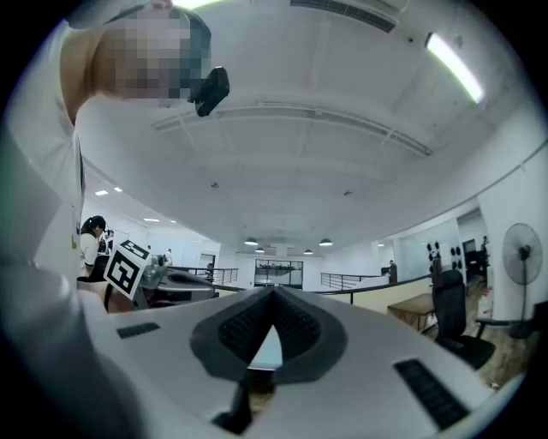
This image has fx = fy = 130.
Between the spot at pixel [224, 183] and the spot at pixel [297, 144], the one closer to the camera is the spot at pixel [297, 144].
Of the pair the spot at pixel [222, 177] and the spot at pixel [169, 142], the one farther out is the spot at pixel [222, 177].
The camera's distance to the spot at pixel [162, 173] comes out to 2.25m.
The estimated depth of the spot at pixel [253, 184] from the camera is 3.79m.
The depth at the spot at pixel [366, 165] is 2.66m.
